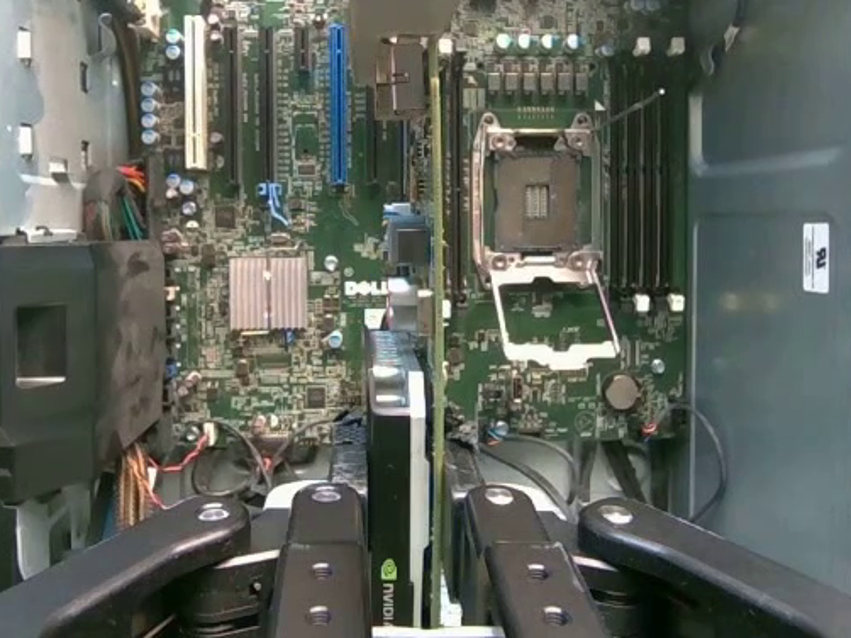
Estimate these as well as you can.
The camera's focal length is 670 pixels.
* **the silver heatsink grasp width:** 45 mm.
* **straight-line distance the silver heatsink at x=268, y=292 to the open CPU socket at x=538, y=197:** 167 mm.
